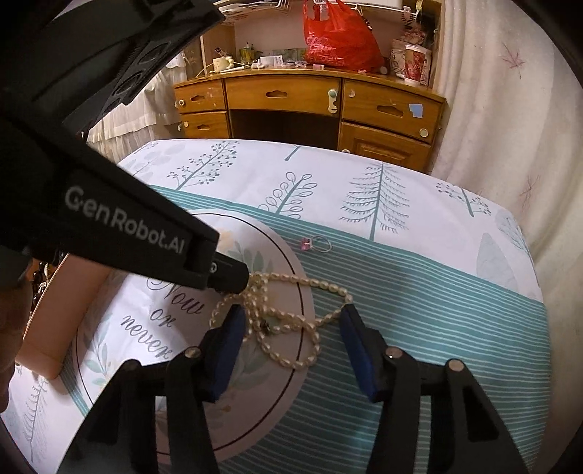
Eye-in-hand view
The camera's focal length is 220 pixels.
camera range to the spot at 366,158 (cm) = 25.1
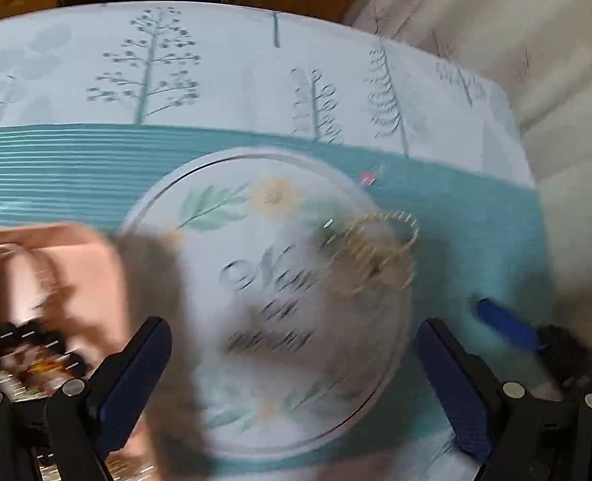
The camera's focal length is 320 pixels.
camera range to the peach-pink rectangular tray at 30,239 (cm) = 13.4
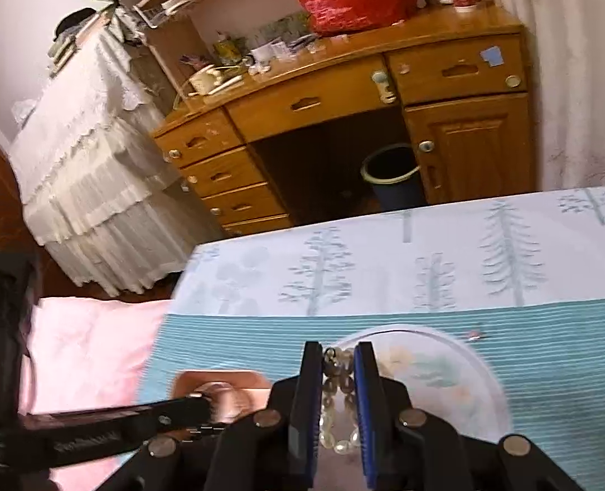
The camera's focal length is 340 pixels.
camera range to the spot at 538,437 (cm) = 17.7
